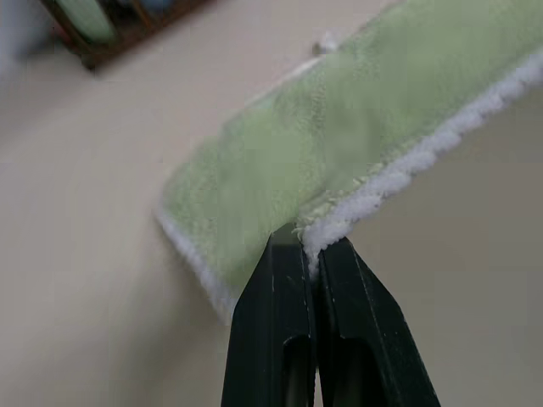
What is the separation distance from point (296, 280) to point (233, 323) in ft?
0.049

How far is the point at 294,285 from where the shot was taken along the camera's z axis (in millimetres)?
67

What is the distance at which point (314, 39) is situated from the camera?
12.49 inches

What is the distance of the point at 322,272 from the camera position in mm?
70

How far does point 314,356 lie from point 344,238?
0.086ft

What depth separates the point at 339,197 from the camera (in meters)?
0.083

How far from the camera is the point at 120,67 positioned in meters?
0.389

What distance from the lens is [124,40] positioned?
390mm

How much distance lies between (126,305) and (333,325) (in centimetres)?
16.8

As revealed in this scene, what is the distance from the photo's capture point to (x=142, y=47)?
1.321ft

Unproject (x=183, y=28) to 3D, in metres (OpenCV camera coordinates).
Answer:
(-0.108, -0.218, 0.409)

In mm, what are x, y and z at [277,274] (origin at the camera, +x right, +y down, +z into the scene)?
(1, 14, 69)

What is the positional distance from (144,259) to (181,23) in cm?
33.4

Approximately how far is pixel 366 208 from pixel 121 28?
1.404ft

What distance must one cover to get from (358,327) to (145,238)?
183 mm

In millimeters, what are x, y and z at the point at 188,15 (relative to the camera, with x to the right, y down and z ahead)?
(-103, -239, 416)

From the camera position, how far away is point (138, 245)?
216 millimetres

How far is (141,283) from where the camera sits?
0.655 feet
